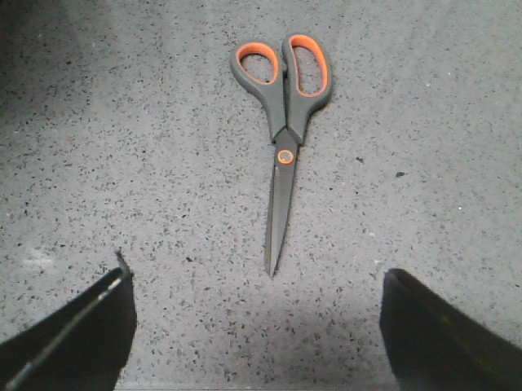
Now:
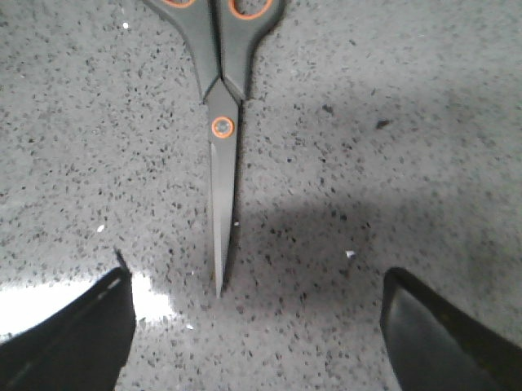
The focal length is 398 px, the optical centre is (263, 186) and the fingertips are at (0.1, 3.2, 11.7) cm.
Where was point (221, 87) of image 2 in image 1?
[286, 133]
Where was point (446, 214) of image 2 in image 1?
[452, 242]
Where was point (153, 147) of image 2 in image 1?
[231, 167]
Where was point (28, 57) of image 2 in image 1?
[153, 102]
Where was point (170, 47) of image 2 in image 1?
[251, 109]
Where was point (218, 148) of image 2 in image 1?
[281, 170]
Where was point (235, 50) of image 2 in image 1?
[298, 112]
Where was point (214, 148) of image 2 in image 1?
[278, 170]
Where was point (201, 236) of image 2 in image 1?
[260, 232]
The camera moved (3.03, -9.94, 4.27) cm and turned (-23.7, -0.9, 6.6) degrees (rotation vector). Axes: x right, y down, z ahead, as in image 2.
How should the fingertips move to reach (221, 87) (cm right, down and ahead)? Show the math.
Match in image 1: (286, 133)
Lens distortion: small
Without the rotation = (286, 133) rotated by (23.7, 0.9, -6.6) degrees = (279, -59)
Shift in y = -59 - 87 = -146 px
Pixels from centre = -59 - 186 = -245 px
Depth = (focal length · move down - pixels from centre · move ahead) / shift = (398 · (-9.94) - (-245) · 4.27) / (-146) = (-3956.12 - (-1046.15)) / (-146) = -2909.97 / (-146) = 19.9 cm
Right of the camera = (x - centre x) · depth / focal length = (221 - 263) · 19.9 / 398 = -2.1 cm
Down from the camera = (y - centre y) · depth / focal length = (87 - 186) · 19.9 / 398 = -5.0 cm
From the fingertips = (right, down, depth) - fingertips = (-2.1, -5.0, 19.9) - (0.1, 3.2, 11.7) = (-2.2, -8.2, 8.2) cm
Between the fingers? no
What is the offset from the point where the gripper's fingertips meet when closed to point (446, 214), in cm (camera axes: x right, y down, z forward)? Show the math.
Match in image 1: (452, 242)
Lens distortion: small
Without the rotation = (452, 242) rotated by (23.7, 0.9, -6.6) degrees = (463, 50)
Shift in y = 50 - 214 = -164 px
Pixels from centre = 50 - 186 = -136 px
Depth = (focal length · move down - pixels from centre · move ahead) / shift = (398 · (-9.94) - (-136) · 4.27) / (-164) = (-3956.12 - (-580.72)) / (-164) = -3375.4 / (-164) = 20.6 cm
Right of the camera = (x - centre x) · depth / focal length = (446 - 263) · 20.6 / 398 = 9.5 cm
Down from the camera = (y - centre y) · depth / focal length = (214 - 186) · 20.6 / 398 = 1.4 cm
From the fingertips = (right, down, depth) - fingertips = (9.5, 1.4, 20.6) - (0.1, 3.2, 11.7) = (9.4, -1.8, 8.9) cm
Between the fingers? no
